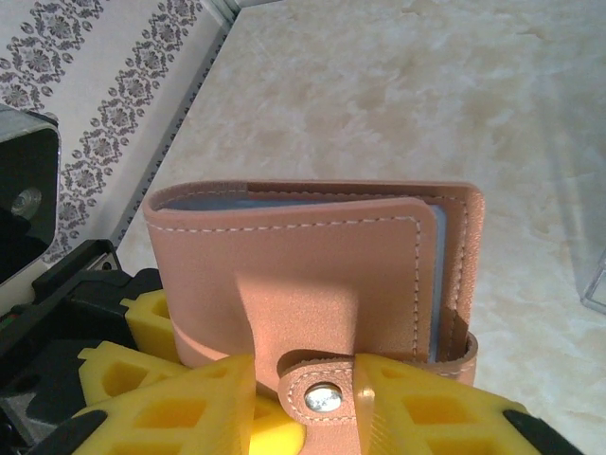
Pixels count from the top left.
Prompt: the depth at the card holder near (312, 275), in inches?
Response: 3.2 in

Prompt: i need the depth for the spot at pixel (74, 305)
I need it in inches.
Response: 4.8 in

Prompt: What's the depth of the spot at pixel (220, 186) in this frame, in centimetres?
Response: 9.7 cm

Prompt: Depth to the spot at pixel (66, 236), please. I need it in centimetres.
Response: 60.5 cm

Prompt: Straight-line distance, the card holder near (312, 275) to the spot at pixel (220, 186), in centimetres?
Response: 3.5 cm

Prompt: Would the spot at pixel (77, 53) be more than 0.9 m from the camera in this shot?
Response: no

